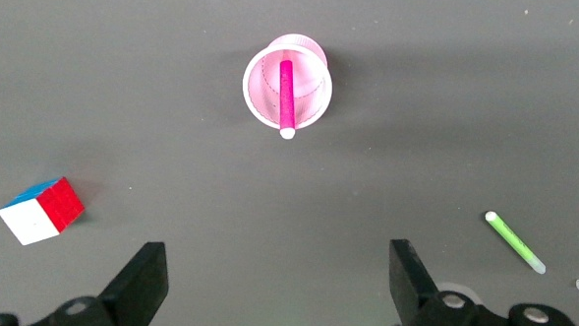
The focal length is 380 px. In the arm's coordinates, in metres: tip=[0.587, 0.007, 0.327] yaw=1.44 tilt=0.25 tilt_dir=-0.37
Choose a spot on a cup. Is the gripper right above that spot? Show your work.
Cup: at (311, 88)
Spot straight below the gripper: (311, 84)
Offset right in the image ≈ 0.000 m
Offset up in the image ≈ -0.005 m
Image right, in the arm's axes = (cos(yaw), sin(yaw)) = (cos(1.44), sin(1.44)) = (0.130, 0.991)
Image up, in the arm's axes = (-sin(yaw), cos(yaw)) = (-0.991, 0.130)
Move = offset right * image right + offset up * image up = 0.000 * (0.130, 0.991) + (-0.005) * (-0.991, 0.130) = (0.005, -0.001) m
Target = tip + move = (0.587, 0.007) + (0.005, -0.001) = (0.592, 0.006) m
Distance to move = sqrt(0.005^2 + (-0.001)^2) = 0.005 m
Lined up (within 0.02 m)? 0.005 < 0.02, so yes
